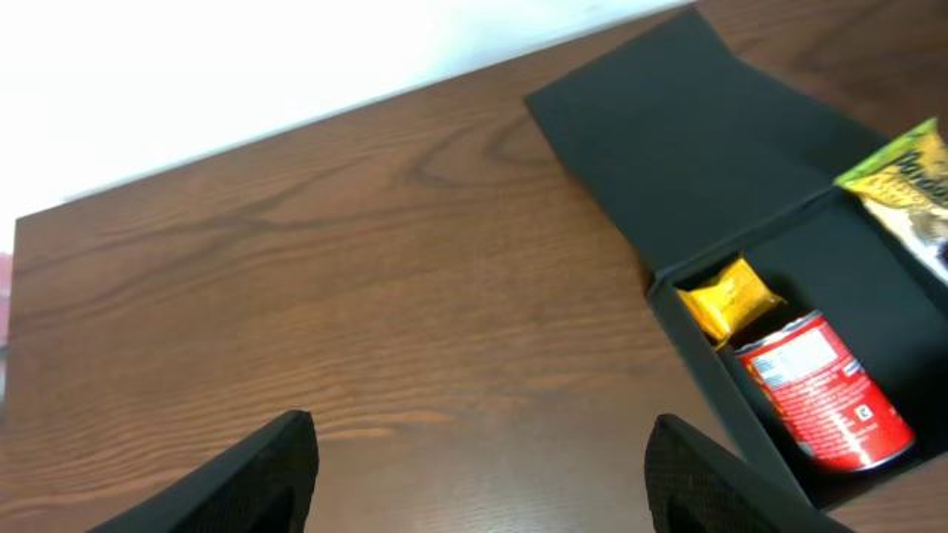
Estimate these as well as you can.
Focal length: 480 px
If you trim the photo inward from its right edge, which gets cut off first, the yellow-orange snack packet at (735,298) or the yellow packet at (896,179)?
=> The yellow packet.
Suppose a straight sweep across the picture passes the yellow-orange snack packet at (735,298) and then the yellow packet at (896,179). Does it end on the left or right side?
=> Right.
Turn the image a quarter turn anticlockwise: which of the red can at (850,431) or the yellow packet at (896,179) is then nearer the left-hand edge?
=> The yellow packet.
